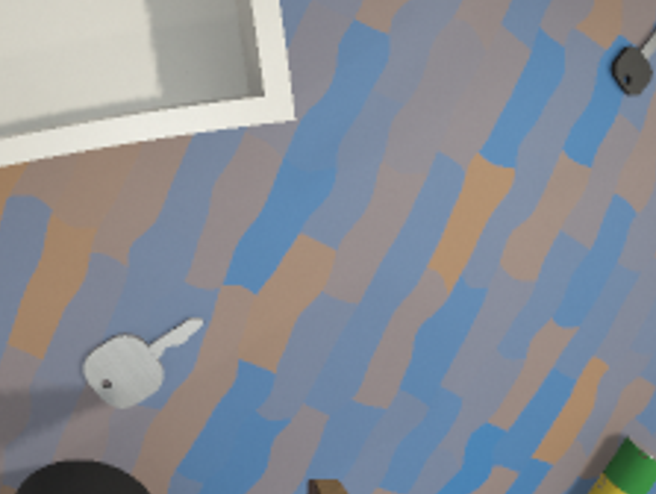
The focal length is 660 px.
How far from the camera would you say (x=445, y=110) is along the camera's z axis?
248mm

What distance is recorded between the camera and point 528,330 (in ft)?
0.919

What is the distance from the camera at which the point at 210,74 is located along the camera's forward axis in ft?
0.731

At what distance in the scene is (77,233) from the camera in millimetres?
228

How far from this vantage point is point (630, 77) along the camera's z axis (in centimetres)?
25.9

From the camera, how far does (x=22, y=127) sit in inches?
8.32

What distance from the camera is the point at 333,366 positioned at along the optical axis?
263 millimetres

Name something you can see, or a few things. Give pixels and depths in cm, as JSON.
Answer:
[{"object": "key", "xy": [133, 366], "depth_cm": 24.1}, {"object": "battery", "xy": [619, 492], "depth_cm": 29.2}]

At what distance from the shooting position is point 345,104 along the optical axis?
9.41 inches
